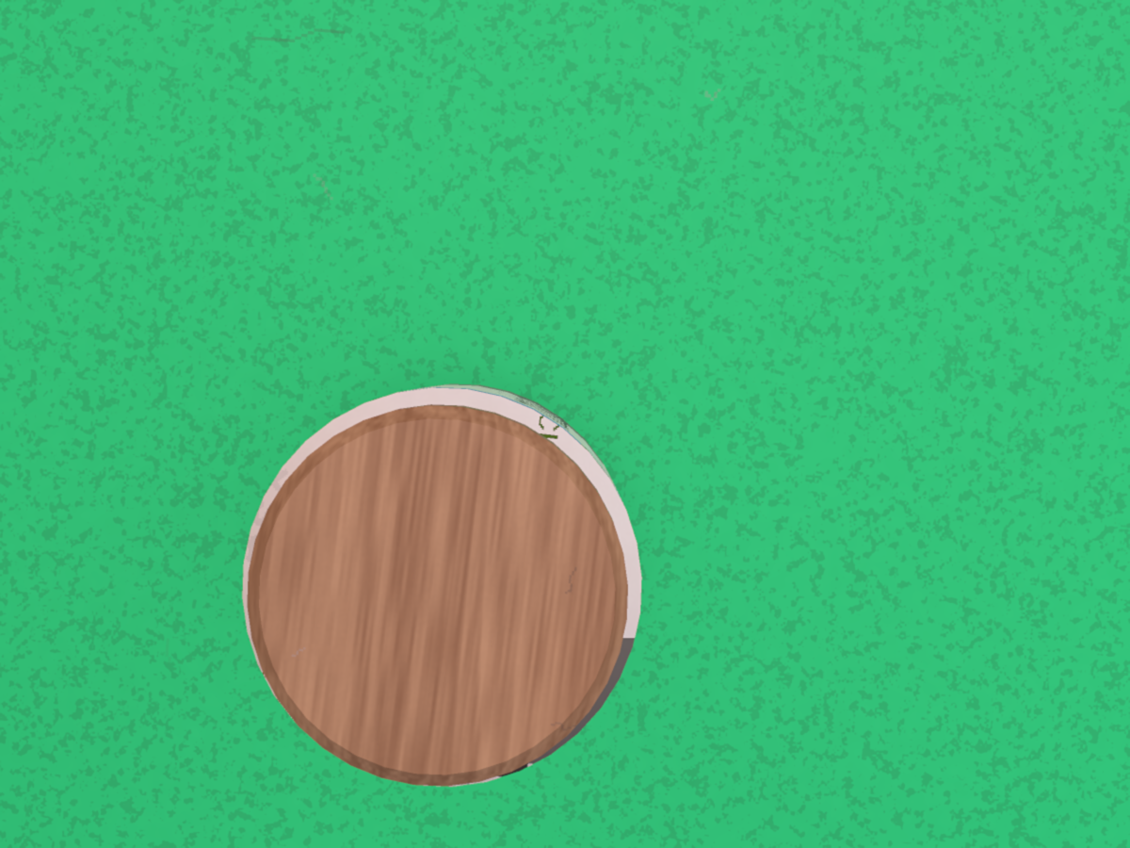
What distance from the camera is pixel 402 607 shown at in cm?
47.0

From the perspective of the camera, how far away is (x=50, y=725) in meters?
0.584

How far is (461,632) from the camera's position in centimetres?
47.0

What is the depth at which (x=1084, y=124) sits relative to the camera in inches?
22.90

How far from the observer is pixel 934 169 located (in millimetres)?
582

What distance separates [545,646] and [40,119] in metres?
0.172

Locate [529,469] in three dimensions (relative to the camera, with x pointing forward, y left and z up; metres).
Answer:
(0.470, 0.005, -0.007)

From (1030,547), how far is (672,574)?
0.221 ft

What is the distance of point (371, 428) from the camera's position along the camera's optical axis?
18.51 inches

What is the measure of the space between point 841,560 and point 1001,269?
0.062m

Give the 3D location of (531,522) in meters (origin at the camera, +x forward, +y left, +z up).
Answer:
(0.470, 0.005, -0.015)

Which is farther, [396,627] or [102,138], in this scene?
[102,138]

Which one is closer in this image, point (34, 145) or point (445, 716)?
point (445, 716)

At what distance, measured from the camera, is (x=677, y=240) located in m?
0.582

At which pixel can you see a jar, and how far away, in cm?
(443,585), 47.0 cm

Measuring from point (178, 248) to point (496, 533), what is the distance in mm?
137

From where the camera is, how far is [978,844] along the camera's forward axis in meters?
0.584

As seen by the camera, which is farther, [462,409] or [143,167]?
[143,167]
